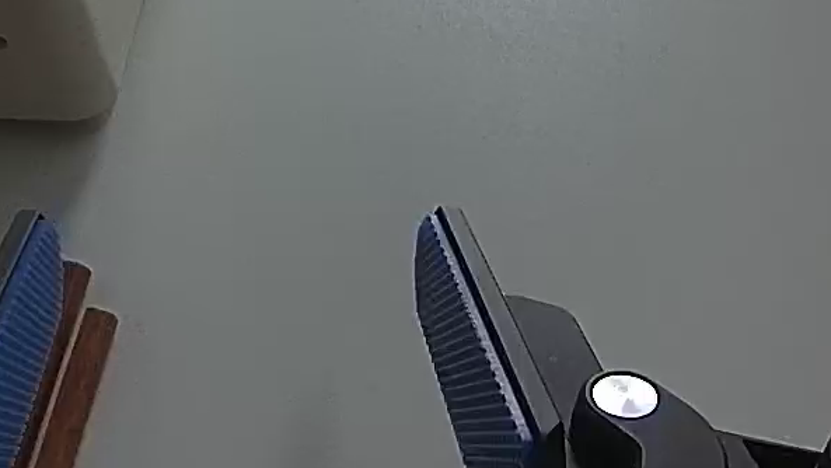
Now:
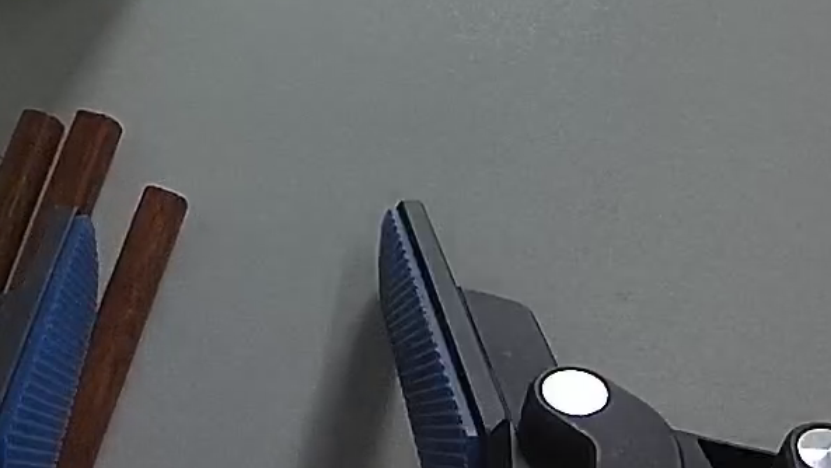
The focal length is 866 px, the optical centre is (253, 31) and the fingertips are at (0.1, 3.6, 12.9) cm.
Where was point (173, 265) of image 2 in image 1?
[110, 368]
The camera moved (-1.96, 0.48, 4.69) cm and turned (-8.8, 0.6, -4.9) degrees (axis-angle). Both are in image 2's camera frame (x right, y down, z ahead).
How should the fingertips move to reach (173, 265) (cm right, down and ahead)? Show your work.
Same point in image 1: (110, 368)
Lens distortion: too large to triangulate
Depth by eye ≈ 12.6 cm
Right of the camera = (x − centre x) × depth ÷ focal length = (173 − 253) × 12.6 ÷ 866 = -1.2 cm
Down from the camera = (y − centre y) × depth ÷ focal length = (265 − 31) × 12.6 ÷ 866 = 3.4 cm
From the fingertips = (right, down, depth) − fingertips = (-1.2, 3.4, 12.6) − (0.1, 3.6, 12.9) = (-1.3, -0.2, -0.3) cm
Would the fingertips close on that exact spot? yes
